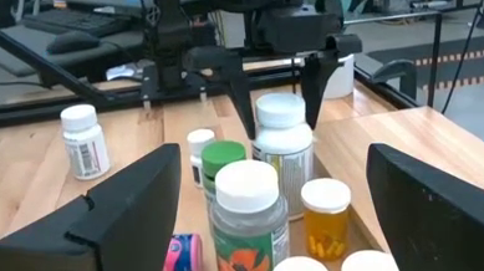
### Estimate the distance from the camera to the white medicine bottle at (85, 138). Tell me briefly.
Looks like 525 millimeters.

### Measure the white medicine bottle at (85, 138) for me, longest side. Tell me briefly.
Around 101 millimeters, longest side.

